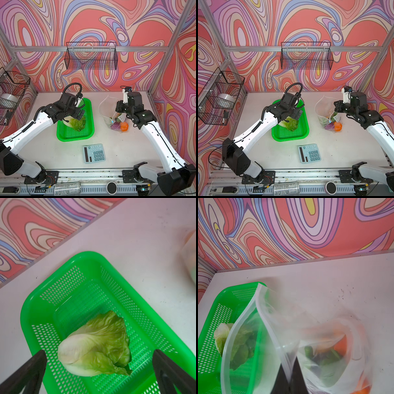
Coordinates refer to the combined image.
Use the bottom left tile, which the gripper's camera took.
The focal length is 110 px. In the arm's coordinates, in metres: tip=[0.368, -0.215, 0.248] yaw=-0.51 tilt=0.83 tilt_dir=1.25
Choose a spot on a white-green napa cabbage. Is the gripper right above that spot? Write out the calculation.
White-green napa cabbage: pixel (94, 347)
Going straight down, the gripper lands at: (111, 345)
Offset right in the picture ~ -0.038 m
Offset up in the picture ~ -0.004 m
Picture right, in the arm's axes = (cos(yaw), sin(yaw)) = (cos(-0.51), sin(-0.51)) = (0.873, -0.488)
Picture up, in the arm's axes = (-sin(yaw), cos(yaw)) = (0.488, 0.873)
Move = offset right * picture right + offset up * picture up = -0.038 * (0.873, -0.488) + (-0.004) * (0.488, 0.873) = (-0.035, 0.015) m
Target = tip + move = (0.368, -0.215) + (-0.035, 0.015) = (0.333, -0.200) m
Distance to move = sqrt((-0.035)**2 + 0.015**2) = 0.038 m
Lined up (within 0.02 m)? 0.038 >= 0.02, so no
